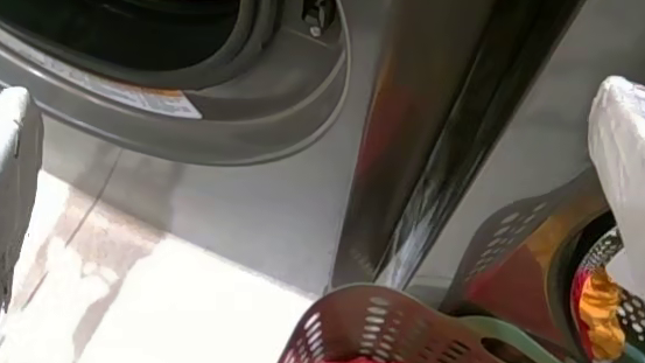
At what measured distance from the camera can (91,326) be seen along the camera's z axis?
956mm

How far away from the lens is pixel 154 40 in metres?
0.667

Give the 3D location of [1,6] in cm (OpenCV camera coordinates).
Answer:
(-29.9, -16.3, 67.8)

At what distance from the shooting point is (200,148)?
27.17 inches

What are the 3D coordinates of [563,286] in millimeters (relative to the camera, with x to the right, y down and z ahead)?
(151, 65, 498)

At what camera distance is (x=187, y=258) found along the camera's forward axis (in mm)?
992

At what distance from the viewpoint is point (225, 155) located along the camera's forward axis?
2.192 feet

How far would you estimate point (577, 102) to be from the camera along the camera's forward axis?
357 mm

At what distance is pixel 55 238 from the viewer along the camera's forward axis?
3.263ft

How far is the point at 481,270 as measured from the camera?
0.563 meters

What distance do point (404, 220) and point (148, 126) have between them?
0.841 ft

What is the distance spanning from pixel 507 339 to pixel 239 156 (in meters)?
0.261

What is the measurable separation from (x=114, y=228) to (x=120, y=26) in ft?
1.251

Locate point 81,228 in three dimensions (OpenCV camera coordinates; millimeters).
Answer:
(-323, 61, 1001)

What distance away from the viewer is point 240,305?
973 millimetres
